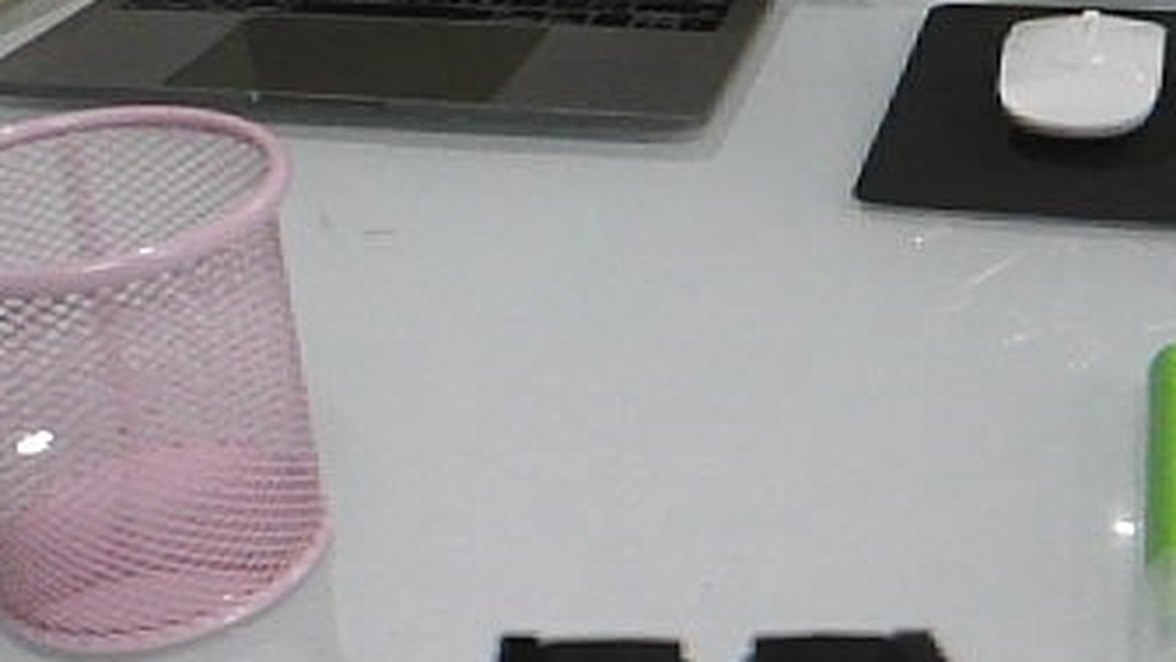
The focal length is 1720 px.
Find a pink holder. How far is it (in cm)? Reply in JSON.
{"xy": [89, 271], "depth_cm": 34.3}
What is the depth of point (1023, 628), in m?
0.385
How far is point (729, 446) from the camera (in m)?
0.456
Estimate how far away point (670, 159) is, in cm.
62.4
